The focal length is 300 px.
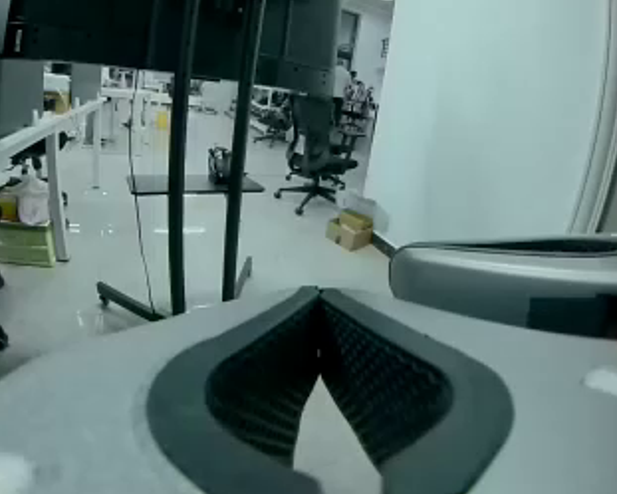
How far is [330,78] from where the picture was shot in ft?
3.504

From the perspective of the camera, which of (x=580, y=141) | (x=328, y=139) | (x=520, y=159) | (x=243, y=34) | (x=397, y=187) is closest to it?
(x=243, y=34)

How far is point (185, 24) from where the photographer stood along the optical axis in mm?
624

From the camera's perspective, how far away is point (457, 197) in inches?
58.95

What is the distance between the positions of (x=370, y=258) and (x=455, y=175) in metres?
0.769

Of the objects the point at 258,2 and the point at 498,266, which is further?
the point at 258,2

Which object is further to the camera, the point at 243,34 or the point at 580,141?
the point at 580,141

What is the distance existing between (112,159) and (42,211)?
2079mm

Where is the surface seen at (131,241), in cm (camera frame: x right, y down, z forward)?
(-104.2, 1.4, 168.4)

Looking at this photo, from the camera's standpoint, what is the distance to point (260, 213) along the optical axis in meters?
2.381

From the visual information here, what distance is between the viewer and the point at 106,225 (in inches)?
68.77

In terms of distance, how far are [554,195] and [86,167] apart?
3.569 metres

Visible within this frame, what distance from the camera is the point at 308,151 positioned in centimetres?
227.0

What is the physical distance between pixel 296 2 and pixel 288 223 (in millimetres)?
1611

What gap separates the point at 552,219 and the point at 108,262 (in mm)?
2101

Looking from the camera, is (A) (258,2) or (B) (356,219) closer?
(A) (258,2)

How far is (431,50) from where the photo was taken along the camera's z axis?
141.6 cm

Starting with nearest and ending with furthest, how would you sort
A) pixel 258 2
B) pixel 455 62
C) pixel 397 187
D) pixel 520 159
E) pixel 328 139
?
1. pixel 258 2
2. pixel 520 159
3. pixel 455 62
4. pixel 397 187
5. pixel 328 139

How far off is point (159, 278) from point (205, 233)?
0.568 m

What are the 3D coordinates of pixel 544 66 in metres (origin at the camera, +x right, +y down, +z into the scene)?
(1.046, -0.699, 0.925)

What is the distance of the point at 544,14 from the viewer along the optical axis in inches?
32.72

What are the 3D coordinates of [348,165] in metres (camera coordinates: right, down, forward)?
(0.339, -0.675, 2.456)

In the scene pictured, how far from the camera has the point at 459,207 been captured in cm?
149.9
